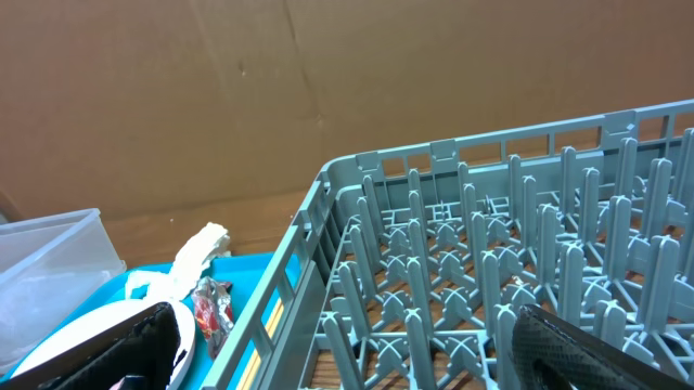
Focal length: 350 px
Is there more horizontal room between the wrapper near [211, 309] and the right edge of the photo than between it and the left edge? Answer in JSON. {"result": "yes"}
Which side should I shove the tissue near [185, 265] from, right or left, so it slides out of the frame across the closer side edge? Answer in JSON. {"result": "right"}
